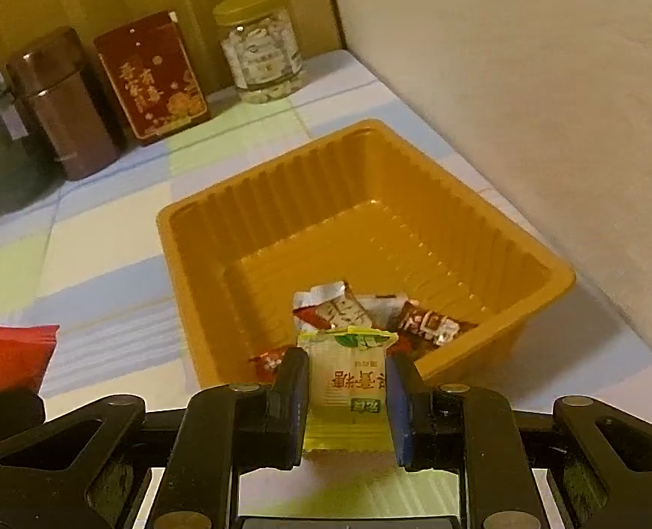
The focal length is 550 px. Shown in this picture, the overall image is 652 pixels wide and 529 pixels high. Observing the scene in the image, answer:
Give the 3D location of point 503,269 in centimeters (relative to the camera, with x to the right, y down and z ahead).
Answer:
(11.4, 0.4, 35.0)

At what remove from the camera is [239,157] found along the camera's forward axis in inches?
25.32

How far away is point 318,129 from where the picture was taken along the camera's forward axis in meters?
0.640

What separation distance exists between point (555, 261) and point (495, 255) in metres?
0.054

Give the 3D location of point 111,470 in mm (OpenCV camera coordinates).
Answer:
(-31, 30, 74)

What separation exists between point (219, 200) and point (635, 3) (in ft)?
1.155

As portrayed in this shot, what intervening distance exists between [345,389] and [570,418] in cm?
6.3

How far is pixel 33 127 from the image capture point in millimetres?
703

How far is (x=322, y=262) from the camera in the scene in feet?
1.527

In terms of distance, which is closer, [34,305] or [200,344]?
[200,344]

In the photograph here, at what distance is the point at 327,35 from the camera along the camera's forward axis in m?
0.804

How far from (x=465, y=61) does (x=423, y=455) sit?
16.45 inches

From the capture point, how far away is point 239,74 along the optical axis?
71.7 centimetres

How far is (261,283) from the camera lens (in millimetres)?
464

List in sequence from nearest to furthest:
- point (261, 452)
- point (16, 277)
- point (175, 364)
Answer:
point (261, 452) < point (175, 364) < point (16, 277)

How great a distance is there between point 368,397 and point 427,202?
1.002 feet

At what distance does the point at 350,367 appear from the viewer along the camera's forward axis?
13.9 centimetres

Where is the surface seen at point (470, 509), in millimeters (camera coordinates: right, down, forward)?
(17, 30, 62)

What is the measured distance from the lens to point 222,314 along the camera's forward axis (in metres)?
0.406

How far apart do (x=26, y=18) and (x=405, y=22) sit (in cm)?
53.0

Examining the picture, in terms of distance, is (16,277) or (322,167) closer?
(322,167)

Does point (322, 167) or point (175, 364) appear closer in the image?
point (175, 364)

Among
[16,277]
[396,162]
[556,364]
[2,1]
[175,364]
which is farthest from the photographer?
[2,1]
